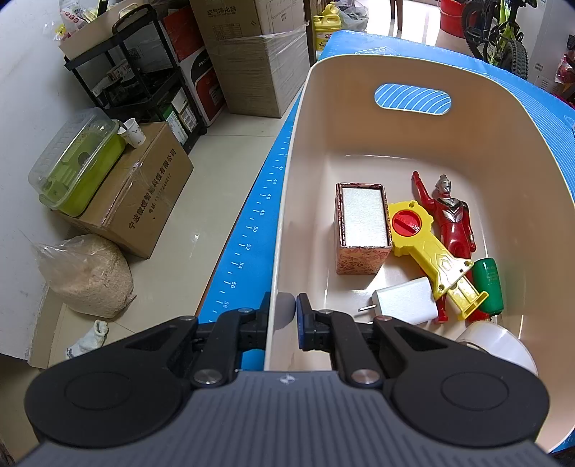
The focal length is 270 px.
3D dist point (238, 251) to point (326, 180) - 114 mm.
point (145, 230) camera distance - 754 mm.
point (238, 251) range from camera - 254 mm.
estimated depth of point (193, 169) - 933 mm.
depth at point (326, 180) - 270 mm.
